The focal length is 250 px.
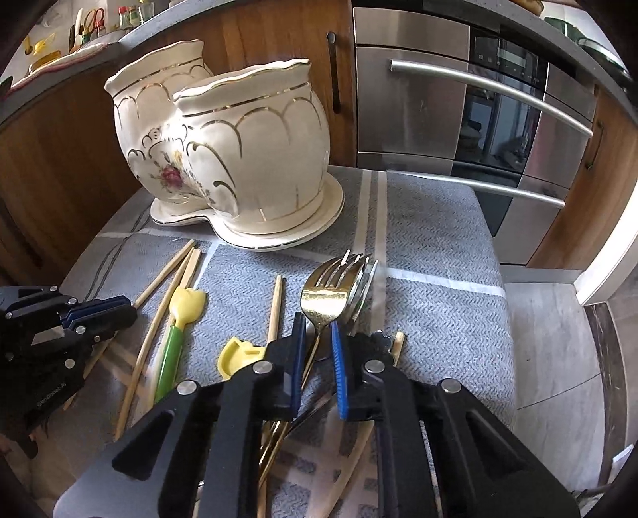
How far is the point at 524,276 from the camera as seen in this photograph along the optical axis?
630mm

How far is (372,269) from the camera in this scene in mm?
139

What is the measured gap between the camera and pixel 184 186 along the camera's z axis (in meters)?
0.15

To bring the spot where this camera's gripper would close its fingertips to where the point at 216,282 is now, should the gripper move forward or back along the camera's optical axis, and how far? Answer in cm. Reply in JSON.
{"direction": "forward", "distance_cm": 3.0}

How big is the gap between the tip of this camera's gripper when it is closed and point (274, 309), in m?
0.03

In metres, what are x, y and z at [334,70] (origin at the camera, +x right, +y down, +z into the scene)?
(0.029, -0.306, 0.306)

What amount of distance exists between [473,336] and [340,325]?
0.08 m

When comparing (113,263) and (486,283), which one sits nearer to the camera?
(486,283)

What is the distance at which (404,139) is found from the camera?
0.40 metres

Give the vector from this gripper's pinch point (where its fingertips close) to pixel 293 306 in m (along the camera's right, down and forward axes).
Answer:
(-0.014, -0.010, 0.013)

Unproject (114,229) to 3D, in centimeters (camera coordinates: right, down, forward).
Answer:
(-24.3, -3.9, 22.0)

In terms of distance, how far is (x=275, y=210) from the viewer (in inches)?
5.38

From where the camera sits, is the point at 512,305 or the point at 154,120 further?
the point at 512,305

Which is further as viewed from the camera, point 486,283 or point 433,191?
point 433,191

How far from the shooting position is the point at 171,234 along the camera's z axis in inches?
7.80

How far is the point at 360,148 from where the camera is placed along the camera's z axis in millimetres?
427

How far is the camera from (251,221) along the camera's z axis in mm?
142

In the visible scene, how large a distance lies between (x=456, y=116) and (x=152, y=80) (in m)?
0.46

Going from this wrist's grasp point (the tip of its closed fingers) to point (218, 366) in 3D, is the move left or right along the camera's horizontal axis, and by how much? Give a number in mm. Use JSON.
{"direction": "left", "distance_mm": 53}

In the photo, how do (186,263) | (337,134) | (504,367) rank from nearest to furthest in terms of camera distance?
(504,367), (186,263), (337,134)

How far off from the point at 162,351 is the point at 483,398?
0.616ft

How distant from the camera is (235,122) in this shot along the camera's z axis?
0.310ft

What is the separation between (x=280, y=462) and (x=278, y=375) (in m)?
0.06

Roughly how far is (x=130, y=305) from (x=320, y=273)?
5.53 inches

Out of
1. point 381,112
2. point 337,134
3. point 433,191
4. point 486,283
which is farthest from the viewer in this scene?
point 337,134

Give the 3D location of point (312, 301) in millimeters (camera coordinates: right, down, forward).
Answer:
(-2, 20, 122)

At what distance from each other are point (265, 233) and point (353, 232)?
6.5cm
